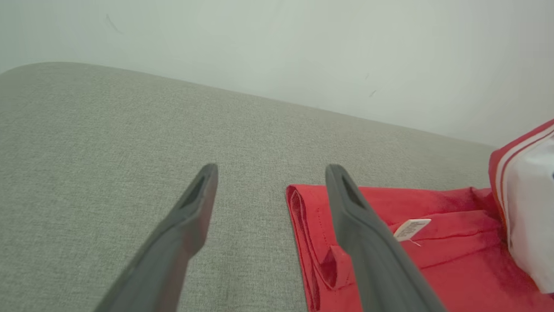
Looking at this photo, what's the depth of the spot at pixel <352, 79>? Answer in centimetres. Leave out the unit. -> 60.9
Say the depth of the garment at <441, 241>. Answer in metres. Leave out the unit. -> 0.250
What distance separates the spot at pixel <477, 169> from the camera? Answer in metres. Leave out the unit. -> 0.428
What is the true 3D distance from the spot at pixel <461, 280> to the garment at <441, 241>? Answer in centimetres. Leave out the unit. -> 3.3
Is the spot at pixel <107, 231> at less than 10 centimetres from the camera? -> no
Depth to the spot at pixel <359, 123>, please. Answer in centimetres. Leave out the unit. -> 45.2
